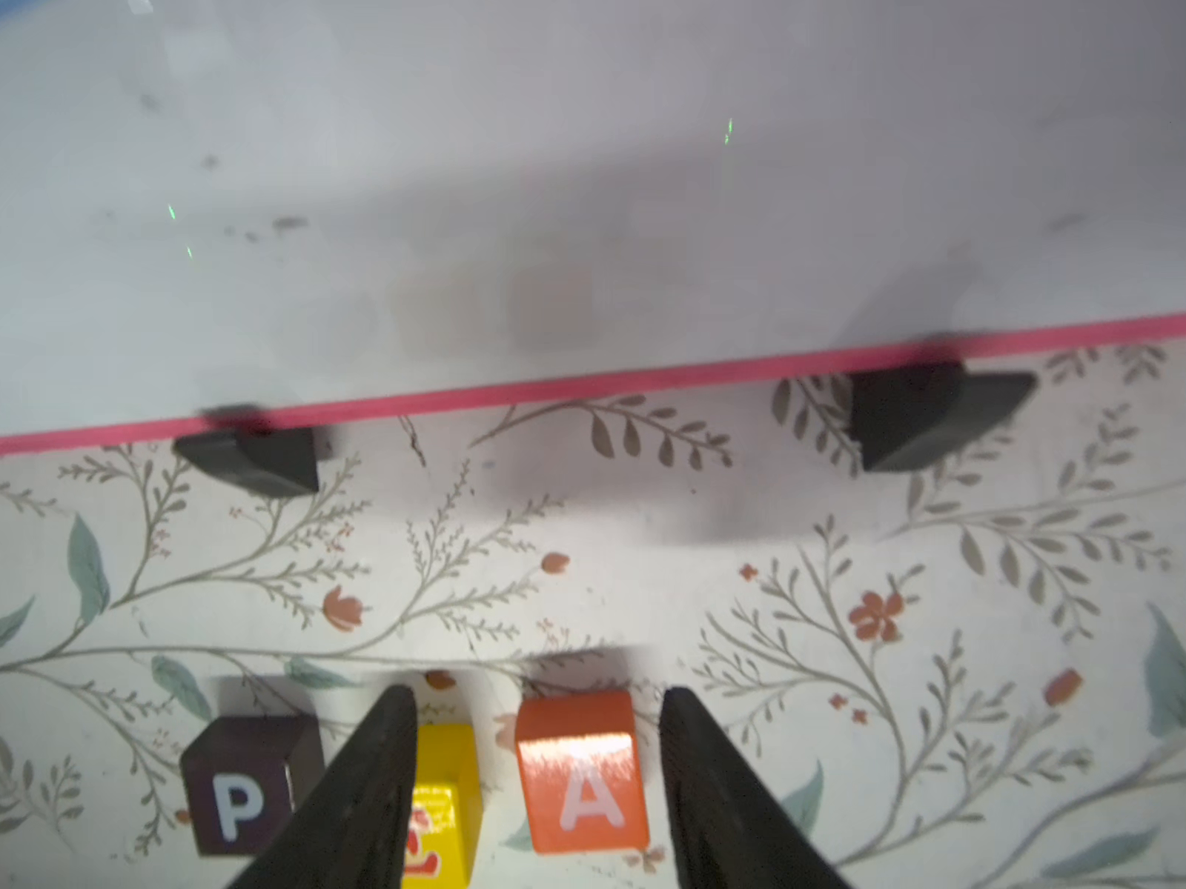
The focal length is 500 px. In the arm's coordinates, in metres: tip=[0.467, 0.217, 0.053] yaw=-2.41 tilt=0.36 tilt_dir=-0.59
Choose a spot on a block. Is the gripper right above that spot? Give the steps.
Block: pixel (576, 738)
Going straight down, the gripper lands at: (553, 630)
Offset right in the image: about 0.007 m
Offset up in the image: about -0.019 m
Image right, in the arm's axes = (cos(yaw), sin(yaw)) = (cos(-2.41), sin(-2.41)) = (-0.744, -0.668)
Image up, in the arm's axes = (-sin(yaw), cos(yaw)) = (0.668, -0.744)
Move = offset right * image right + offset up * image up = 0.007 * (-0.744, -0.668) + (-0.019) * (0.668, -0.744) = (-0.018, 0.009) m
Target = tip + move = (0.467, 0.217) + (-0.018, 0.009) = (0.449, 0.226) m
Length of the move = sqrt((-0.018)^2 + 0.009^2) = 0.02012 m
Lined up (within 0.02 m)? 0.02012 >= 0.02, so no
